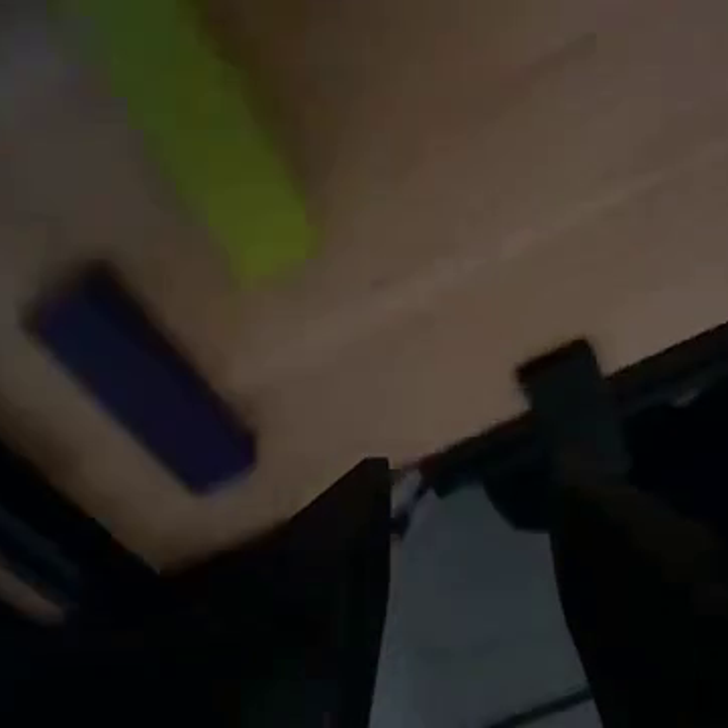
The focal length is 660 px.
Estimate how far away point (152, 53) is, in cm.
15.5
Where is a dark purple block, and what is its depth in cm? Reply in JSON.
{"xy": [104, 340], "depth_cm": 19.6}
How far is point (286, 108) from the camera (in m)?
0.17
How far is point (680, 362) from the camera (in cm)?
24.2
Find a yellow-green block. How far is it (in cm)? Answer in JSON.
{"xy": [174, 81], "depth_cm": 15.9}
